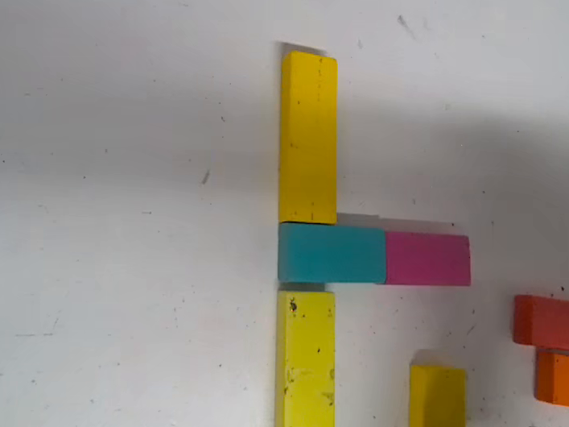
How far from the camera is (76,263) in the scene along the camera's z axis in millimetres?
260

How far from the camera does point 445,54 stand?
0.35 metres

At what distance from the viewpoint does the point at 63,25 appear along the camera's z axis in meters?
0.27

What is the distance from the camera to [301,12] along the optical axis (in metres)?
0.32

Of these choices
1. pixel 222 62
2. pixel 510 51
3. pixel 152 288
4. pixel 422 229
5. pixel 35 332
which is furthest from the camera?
pixel 510 51

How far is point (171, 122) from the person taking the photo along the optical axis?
0.928ft

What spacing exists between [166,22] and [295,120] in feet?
0.28

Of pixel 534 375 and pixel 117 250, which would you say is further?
pixel 534 375

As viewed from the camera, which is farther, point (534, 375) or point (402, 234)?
point (534, 375)

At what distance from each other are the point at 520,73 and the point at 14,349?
13.73 inches

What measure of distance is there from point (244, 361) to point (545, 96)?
0.28m

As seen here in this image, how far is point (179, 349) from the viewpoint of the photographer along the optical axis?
27.3cm

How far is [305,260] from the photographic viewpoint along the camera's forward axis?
0.29 meters

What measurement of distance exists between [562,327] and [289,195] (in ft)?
0.65

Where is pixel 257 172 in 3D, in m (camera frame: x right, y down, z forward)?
(-0.015, -0.022, 0.297)

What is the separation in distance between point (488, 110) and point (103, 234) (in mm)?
257

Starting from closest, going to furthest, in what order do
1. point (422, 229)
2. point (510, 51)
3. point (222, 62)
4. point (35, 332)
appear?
point (35, 332)
point (222, 62)
point (422, 229)
point (510, 51)

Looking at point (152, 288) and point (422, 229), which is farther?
point (422, 229)

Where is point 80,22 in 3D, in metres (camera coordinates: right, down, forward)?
(-0.103, -0.091, 0.272)

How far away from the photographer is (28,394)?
0.812 ft

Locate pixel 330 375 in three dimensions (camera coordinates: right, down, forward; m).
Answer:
(0.024, 0.078, 0.285)

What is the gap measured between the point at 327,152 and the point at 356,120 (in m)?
0.04

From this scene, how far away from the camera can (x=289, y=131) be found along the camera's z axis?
29.2 cm
